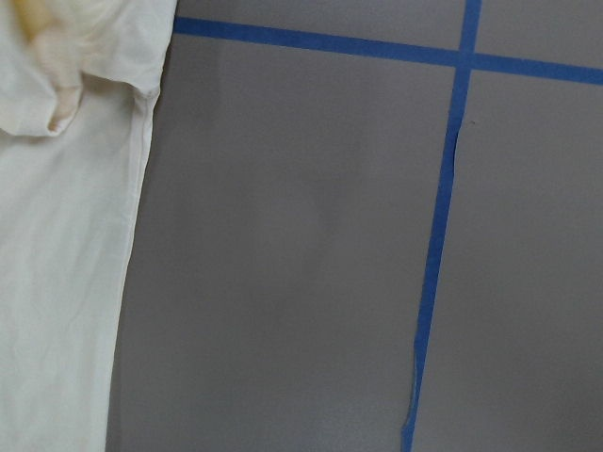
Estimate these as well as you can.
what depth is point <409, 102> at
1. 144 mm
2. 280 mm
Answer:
2
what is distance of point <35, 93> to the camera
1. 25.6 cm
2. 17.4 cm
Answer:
1
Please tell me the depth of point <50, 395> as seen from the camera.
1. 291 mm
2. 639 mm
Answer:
1
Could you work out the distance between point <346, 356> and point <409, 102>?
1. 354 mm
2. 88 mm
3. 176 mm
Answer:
3
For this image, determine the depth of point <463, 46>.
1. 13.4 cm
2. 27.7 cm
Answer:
2
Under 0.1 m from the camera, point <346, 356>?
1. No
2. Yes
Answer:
1
